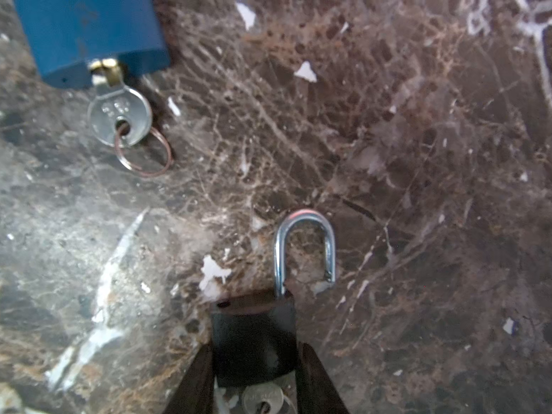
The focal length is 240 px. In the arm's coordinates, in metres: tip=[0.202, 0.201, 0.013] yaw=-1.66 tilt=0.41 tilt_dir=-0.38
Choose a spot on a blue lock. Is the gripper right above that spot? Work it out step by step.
Blue lock: pixel (88, 36)
Going straight down, the gripper lands at: (250, 357)
Offset right in the image ≈ -0.046 m
Offset up in the image ≈ 0.101 m
Image right, in the arm's axes = (cos(yaw), sin(yaw)) = (cos(-1.66), sin(-1.66)) = (-0.089, -0.996)
Image up, in the arm's axes = (-sin(yaw), cos(yaw)) = (0.996, -0.089)
Move = offset right × image right + offset up × image up = -0.046 × (-0.089, -0.996) + 0.101 × (0.996, -0.089) = (0.105, 0.037) m
Target = tip + move = (0.202, 0.201) + (0.105, 0.037) = (0.307, 0.238) m
Distance to move = √(0.105² + 0.037²) = 0.111 m
Lined up (within 0.02 m)? 0.111 ≥ 0.02, so no
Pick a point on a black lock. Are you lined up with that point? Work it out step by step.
Black lock: pixel (252, 332)
Going straight down, the gripper lands at: (250, 357)
Offset right in the image ≈ 0.000 m
Offset up in the image ≈ 0.015 m
Image right, in the arm's axes = (cos(yaw), sin(yaw)) = (cos(-1.66), sin(-1.66)) = (-0.089, -0.996)
Image up, in the arm's axes = (-sin(yaw), cos(yaw)) = (0.996, -0.089)
Move = offset right × image right + offset up × image up = 0.000 × (-0.089, -0.996) + 0.015 × (0.996, -0.089) = (0.015, -0.001) m
Target = tip + move = (0.202, 0.201) + (0.015, -0.001) = (0.217, 0.200) m
Distance to move = √(0.015² + (-0.001)²) = 0.015 m
Lined up (within 0.02 m)? 0.015 < 0.02, so yes
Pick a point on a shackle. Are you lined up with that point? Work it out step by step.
Shackle: pixel (305, 243)
Going straight down, the gripper lands at: (250, 357)
Offset right in the image ≈ 0.023 m
Offset up in the image ≈ 0.041 m
Image right, in the arm's axes = (cos(yaw), sin(yaw)) = (cos(-1.66), sin(-1.66)) = (-0.089, -0.996)
Image up, in the arm's axes = (-sin(yaw), cos(yaw)) = (0.996, -0.089)
Move = offset right × image right + offset up × image up = 0.023 × (-0.089, -0.996) + 0.041 × (0.996, -0.089) = (0.039, -0.027) m
Target = tip + move = (0.202, 0.201) + (0.039, -0.027) = (0.241, 0.174) m
Distance to move = √(0.039² + (-0.027)²) = 0.047 m
Lined up (within 0.02 m)? 0.047 ≥ 0.02, so no
